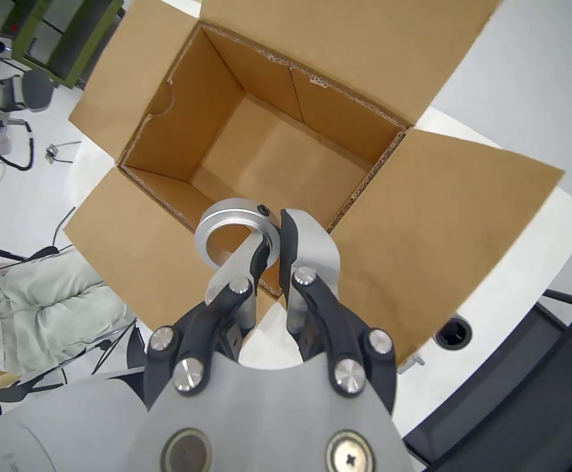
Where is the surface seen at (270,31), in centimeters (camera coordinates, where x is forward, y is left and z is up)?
(22.9, 0.8, 22.3)

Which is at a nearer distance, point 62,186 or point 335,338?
point 335,338

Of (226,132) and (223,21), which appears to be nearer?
(223,21)

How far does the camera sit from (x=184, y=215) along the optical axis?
11.35 inches

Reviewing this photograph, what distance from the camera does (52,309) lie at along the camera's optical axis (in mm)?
664

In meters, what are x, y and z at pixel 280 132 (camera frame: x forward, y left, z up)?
(0.395, -0.005, 0.176)

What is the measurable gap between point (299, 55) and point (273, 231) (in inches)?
8.65

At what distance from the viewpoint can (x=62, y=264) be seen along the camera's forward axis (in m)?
0.69

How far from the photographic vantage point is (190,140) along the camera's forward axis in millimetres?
381

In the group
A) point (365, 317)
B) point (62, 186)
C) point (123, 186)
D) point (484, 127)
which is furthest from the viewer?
point (62, 186)

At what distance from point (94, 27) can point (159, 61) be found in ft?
4.99

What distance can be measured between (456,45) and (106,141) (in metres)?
0.43

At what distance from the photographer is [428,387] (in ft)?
1.12

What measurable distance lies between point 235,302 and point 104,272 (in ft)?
0.95

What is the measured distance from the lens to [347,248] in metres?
0.21

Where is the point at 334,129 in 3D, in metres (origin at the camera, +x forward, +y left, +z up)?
(0.322, -0.087, 0.150)

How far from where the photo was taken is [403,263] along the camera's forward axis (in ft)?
0.56

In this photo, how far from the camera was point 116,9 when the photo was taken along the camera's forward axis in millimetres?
1076

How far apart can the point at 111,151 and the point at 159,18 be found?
20.2 centimetres

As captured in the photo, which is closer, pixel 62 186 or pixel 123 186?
pixel 123 186

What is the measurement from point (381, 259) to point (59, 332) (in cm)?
98.3

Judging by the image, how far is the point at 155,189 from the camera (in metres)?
0.30

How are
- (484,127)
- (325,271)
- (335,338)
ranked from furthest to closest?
(484,127) > (325,271) > (335,338)
